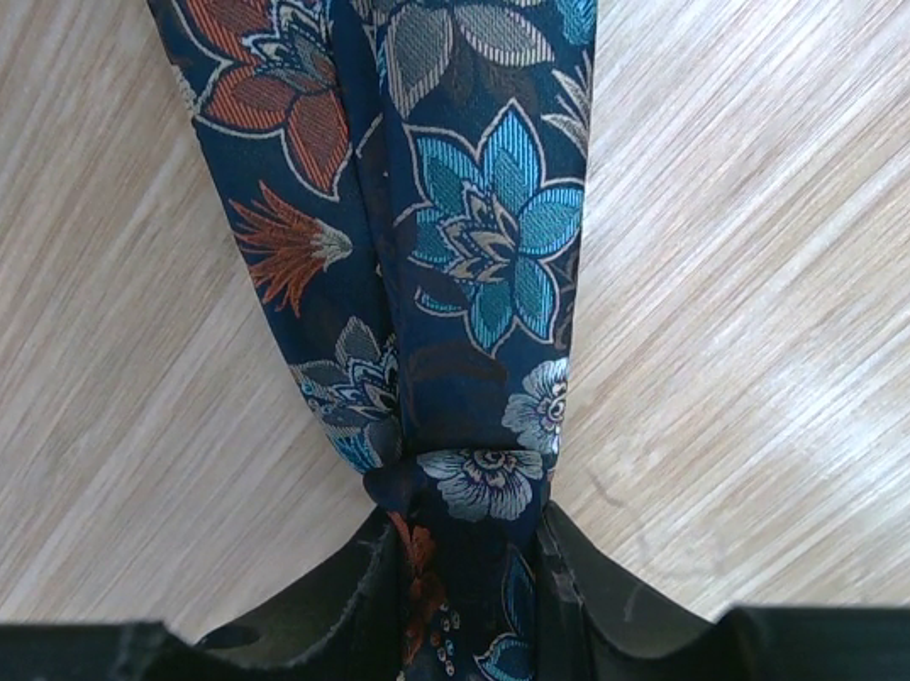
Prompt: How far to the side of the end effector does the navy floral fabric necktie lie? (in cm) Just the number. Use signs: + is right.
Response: -1.0

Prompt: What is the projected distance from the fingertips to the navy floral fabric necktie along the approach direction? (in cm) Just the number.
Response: 1.0

